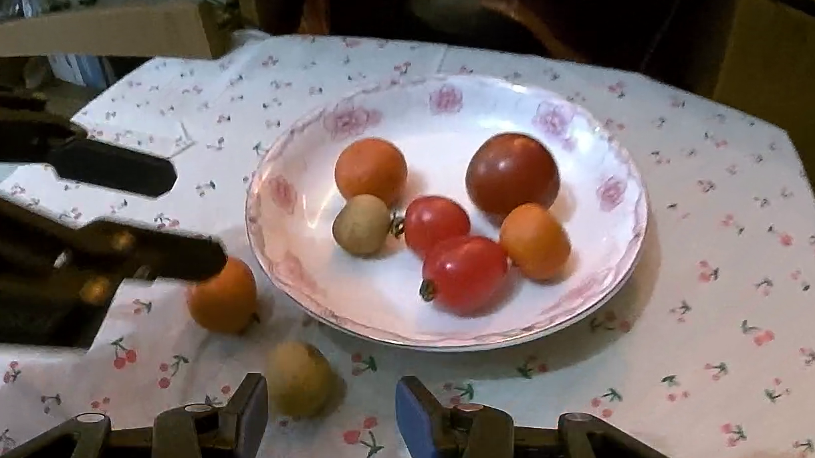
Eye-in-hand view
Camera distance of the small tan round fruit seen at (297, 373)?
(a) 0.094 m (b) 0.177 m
b

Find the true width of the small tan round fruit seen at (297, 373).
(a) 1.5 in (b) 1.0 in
b

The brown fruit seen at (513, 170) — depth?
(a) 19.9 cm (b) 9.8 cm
a

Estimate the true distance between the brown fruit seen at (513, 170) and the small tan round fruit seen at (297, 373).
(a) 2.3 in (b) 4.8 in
b

